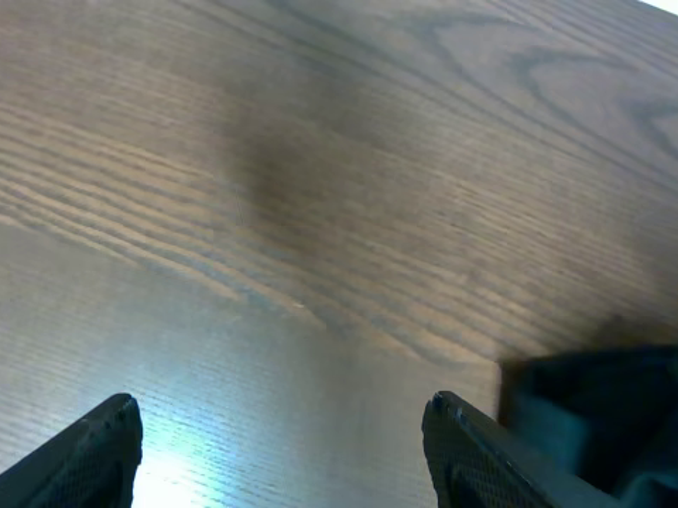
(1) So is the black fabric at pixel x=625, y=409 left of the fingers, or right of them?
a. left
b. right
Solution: b
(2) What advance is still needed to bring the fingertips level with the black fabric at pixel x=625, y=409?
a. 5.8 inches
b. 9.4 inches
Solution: a
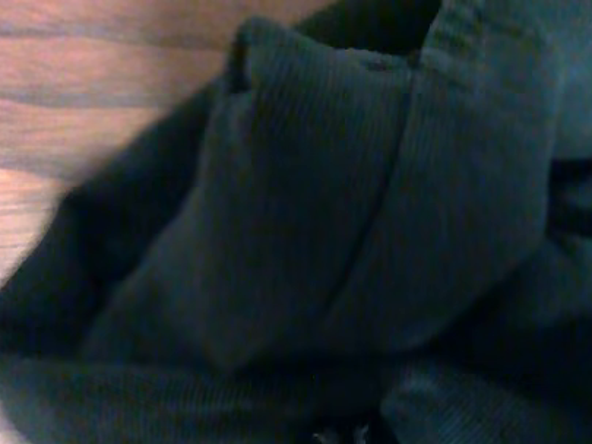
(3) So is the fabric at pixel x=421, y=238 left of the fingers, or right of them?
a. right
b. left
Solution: a
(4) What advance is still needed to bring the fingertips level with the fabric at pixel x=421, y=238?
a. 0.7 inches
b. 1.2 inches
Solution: b
